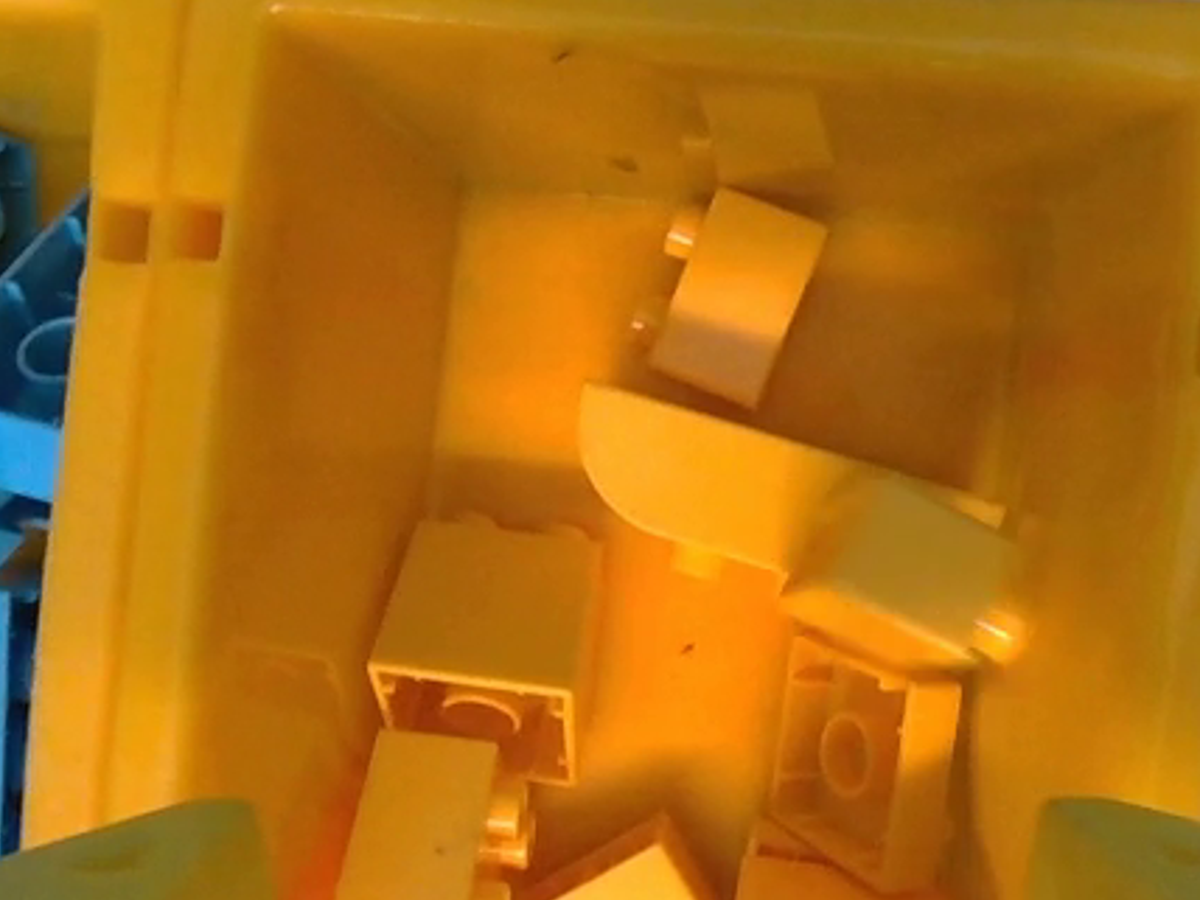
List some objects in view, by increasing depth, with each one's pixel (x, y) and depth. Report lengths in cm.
1. yellow toy brick: [892, 570], 15.1 cm
2. yellow toy brick: [719, 489], 16.2 cm
3. yellow toy brick: [486, 629], 16.8 cm
4. yellow toy brick: [864, 750], 17.2 cm
5. yellow toy brick: [750, 264], 17.6 cm
6. yellow toy brick: [766, 836], 18.0 cm

